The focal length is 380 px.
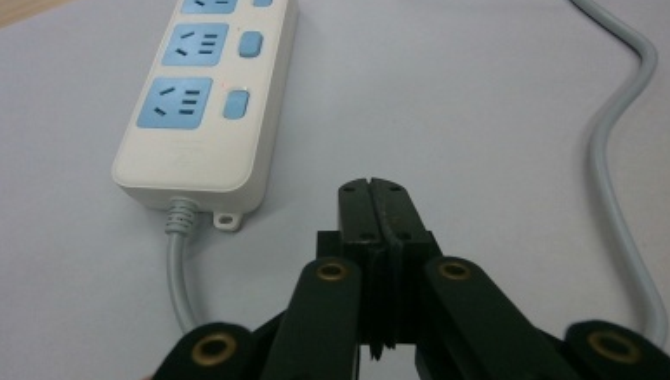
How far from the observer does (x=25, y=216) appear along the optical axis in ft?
0.680

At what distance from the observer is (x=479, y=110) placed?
0.222 metres

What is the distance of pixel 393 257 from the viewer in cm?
8.1

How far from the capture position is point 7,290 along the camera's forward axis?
18.9 cm

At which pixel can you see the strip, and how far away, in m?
(209, 87), 0.201 m

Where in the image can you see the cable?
(603, 177)

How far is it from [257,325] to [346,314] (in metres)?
0.126

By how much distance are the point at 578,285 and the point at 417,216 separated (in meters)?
0.130

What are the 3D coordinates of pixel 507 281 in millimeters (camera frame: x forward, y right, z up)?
(177, 82, -43)

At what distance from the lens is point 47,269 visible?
0.193 metres

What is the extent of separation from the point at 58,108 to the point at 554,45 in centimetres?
32.4

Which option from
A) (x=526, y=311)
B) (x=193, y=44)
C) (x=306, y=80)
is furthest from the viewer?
(x=306, y=80)

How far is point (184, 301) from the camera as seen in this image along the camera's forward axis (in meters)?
0.174

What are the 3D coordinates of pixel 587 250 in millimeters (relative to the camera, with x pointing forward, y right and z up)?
(182, 123, -30)

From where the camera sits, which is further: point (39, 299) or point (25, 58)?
point (25, 58)

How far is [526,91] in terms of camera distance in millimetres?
227

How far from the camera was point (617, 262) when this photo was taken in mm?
178

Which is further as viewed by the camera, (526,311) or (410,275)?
(526,311)

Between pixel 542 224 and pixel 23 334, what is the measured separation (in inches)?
10.12
